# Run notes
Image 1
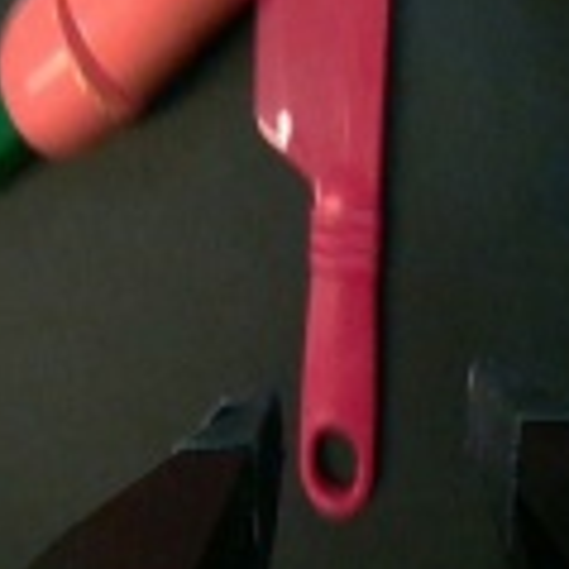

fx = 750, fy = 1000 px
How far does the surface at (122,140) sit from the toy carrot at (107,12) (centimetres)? 4.4 cm
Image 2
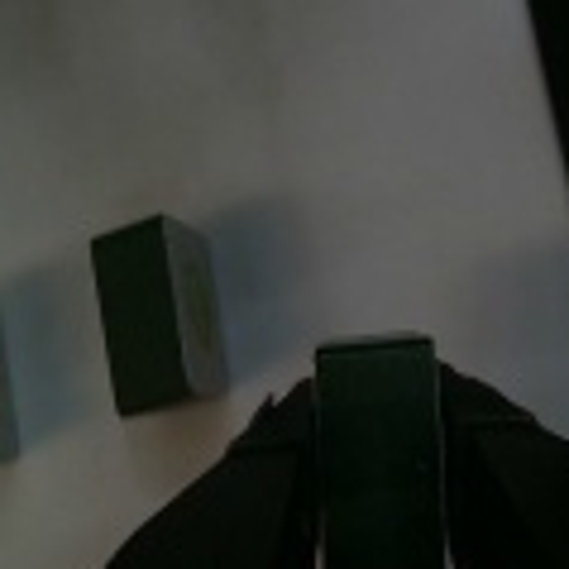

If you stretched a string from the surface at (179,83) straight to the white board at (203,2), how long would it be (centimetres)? 2.0 cm
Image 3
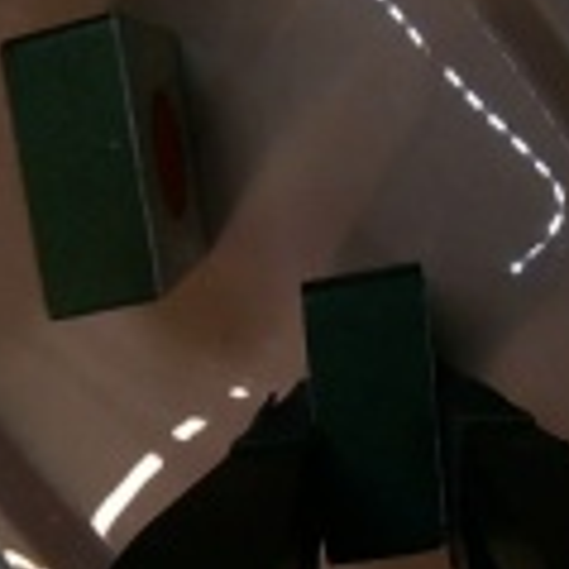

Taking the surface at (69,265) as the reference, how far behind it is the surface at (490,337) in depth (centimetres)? 3.2 cm
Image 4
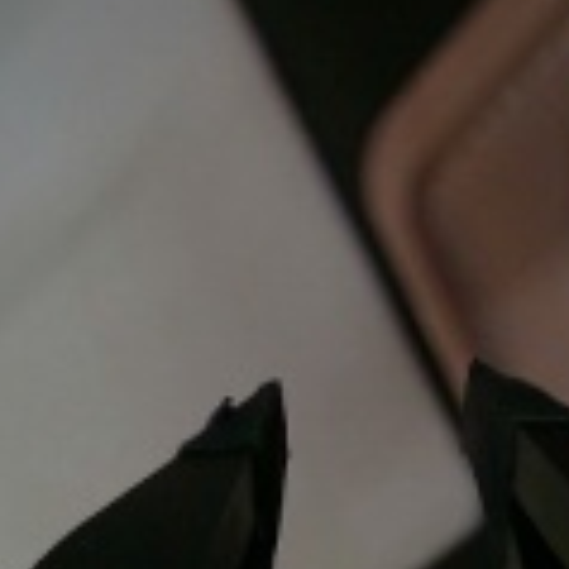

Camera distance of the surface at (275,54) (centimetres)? 22.5 cm
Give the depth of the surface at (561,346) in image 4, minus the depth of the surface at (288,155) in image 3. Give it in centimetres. 4.8 cm
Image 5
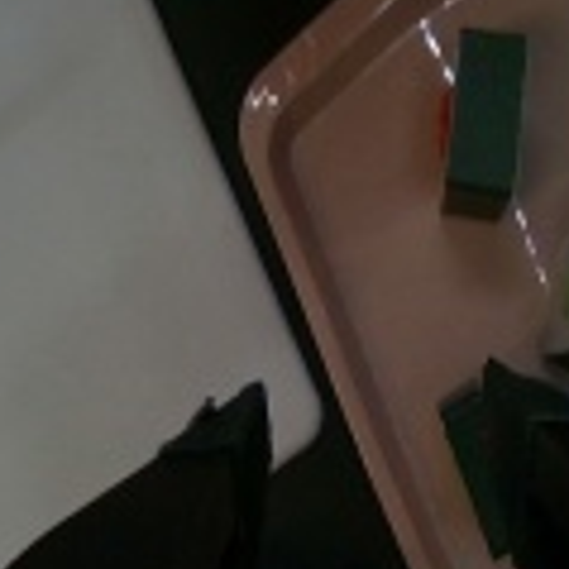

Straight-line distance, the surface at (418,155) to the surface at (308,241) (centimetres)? 4.4 cm
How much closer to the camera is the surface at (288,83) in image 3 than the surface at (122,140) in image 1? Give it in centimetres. 8.7 cm
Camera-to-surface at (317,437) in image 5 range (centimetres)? 25.3 cm
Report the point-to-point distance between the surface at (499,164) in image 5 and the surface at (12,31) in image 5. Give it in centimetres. 17.7 cm
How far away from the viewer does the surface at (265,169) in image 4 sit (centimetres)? 22.7 cm
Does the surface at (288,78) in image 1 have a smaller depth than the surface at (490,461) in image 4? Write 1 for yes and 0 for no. 0
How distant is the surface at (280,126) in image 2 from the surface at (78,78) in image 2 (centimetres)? 6.6 cm
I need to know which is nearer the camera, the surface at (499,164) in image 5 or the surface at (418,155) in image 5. The surface at (499,164) in image 5
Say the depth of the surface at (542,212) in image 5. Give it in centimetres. 24.7 cm
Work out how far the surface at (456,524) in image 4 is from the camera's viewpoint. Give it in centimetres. 21.8 cm
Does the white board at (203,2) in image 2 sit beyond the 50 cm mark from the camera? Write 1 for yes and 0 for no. 0
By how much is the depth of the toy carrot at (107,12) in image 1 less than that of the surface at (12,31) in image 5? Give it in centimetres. 7.1 cm
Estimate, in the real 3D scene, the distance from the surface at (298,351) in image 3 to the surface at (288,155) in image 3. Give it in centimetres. 3.2 cm
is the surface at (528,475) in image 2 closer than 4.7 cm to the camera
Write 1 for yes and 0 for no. 0
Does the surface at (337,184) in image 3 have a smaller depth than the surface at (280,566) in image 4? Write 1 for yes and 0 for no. 1
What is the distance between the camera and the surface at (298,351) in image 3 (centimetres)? 16.6 cm
